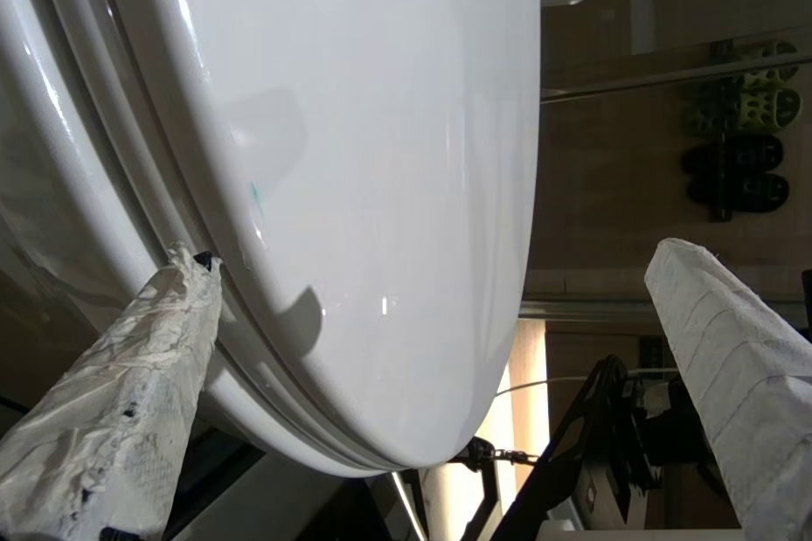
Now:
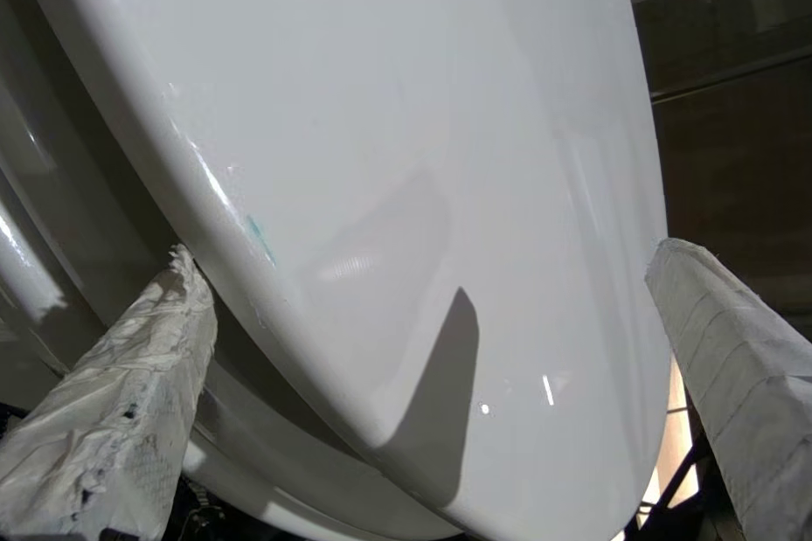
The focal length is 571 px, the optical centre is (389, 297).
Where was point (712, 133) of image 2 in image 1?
[586, 136]
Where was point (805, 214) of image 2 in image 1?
[653, 217]
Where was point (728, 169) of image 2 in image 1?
[596, 171]
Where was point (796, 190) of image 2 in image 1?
[649, 195]
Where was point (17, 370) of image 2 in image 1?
out of view
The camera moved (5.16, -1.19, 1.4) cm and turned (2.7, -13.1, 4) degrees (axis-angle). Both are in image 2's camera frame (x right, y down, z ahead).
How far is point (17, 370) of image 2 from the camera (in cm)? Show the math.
Match in image 1: out of view, so can't triangulate
Estimated depth ≈ 50.6 cm
